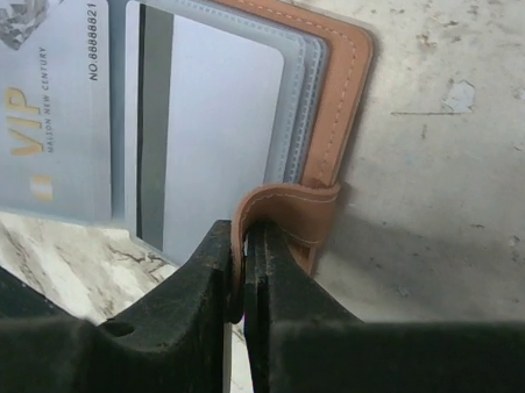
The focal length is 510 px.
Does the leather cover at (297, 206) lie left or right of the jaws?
right

